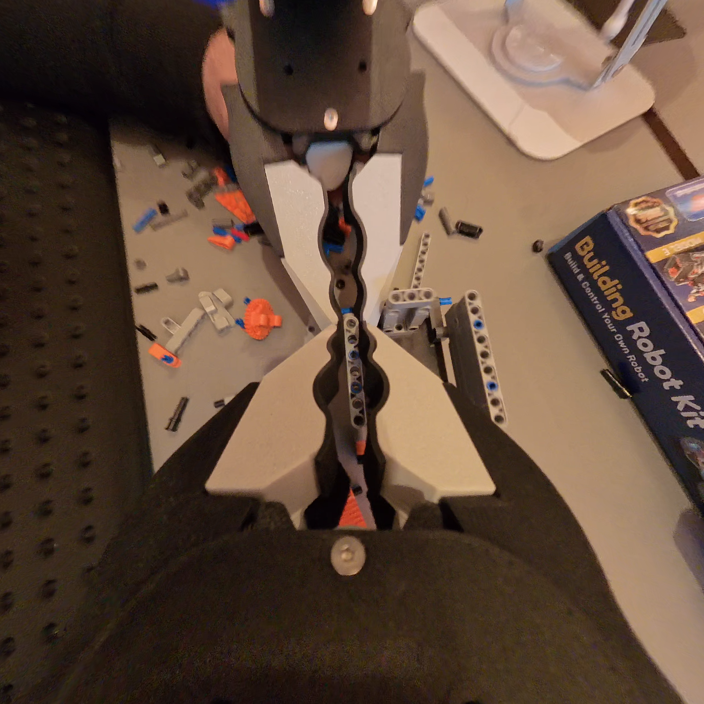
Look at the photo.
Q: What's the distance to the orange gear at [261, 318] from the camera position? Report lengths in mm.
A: 202mm or so.
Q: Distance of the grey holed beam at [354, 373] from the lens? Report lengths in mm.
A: That's 147mm.
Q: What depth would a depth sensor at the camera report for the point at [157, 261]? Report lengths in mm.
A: Approximately 242mm.
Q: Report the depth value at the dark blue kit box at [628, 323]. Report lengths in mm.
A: That's 204mm.
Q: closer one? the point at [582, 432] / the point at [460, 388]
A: The point at [460, 388] is closest.
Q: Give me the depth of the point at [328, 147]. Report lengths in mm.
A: It's 147mm away.
